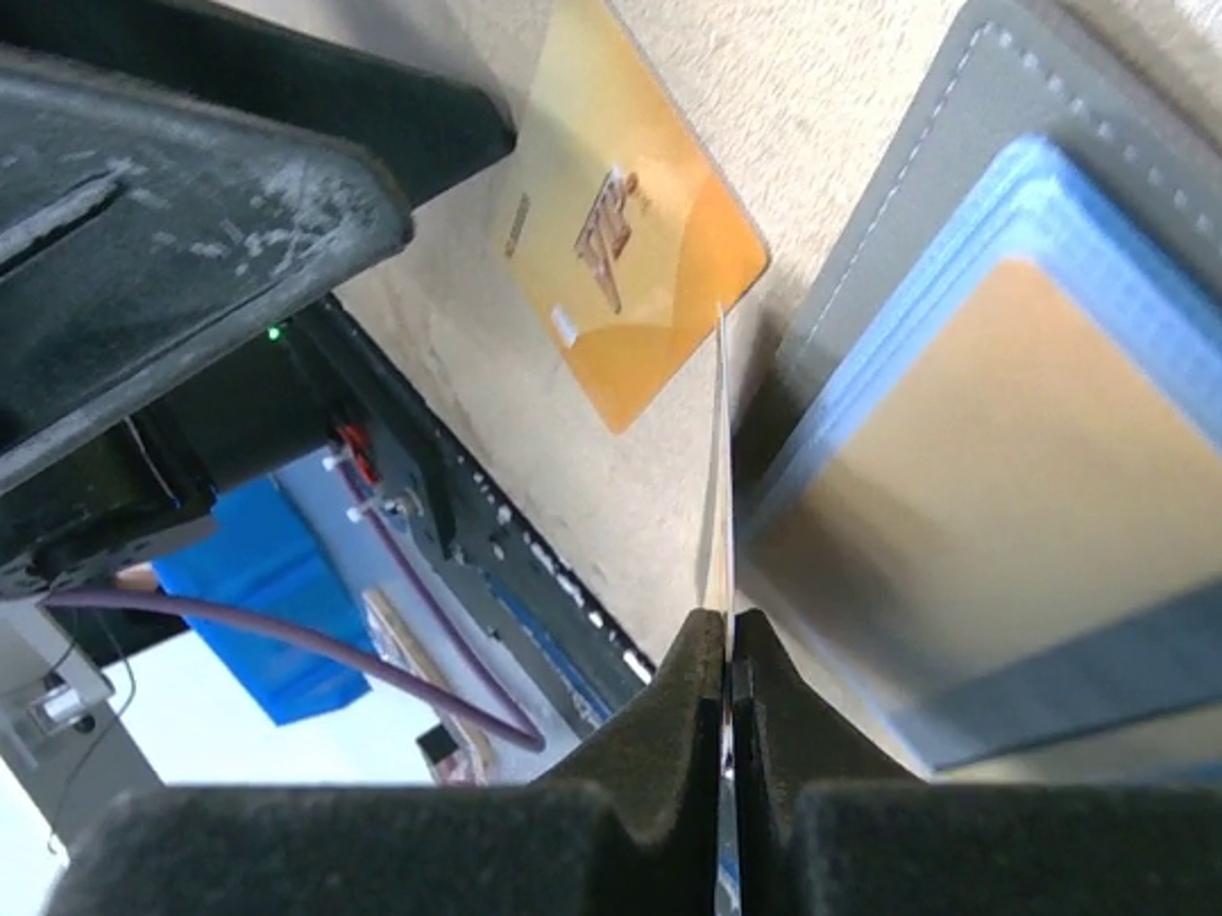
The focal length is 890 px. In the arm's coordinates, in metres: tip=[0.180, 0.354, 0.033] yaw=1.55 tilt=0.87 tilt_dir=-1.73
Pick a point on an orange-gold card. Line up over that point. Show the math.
Orange-gold card: pixel (626, 243)
Where the gripper would land: (799, 576)
Offset right in the picture ≈ -0.053 m
Offset up in the picture ≈ 0.040 m
Picture right, in the arm's axes = (cos(yaw), sin(yaw)) = (cos(1.55), sin(1.55)) = (0.021, 1.000)
Picture up, in the arm's axes = (-sin(yaw), cos(yaw)) = (-1.000, 0.021)
Move = offset right × picture right + offset up × picture up = -0.053 × (0.021, 1.000) + 0.040 × (-1.000, 0.021) = (-0.041, -0.052) m
Goal = tip + move = (0.180, 0.354) + (-0.041, -0.052) = (0.139, 0.302) m
Distance to move = √((-0.041)² + (-0.052)²) = 0.066 m
Lined up already (within 0.02 m)? 0.066 ≥ 0.02, so no
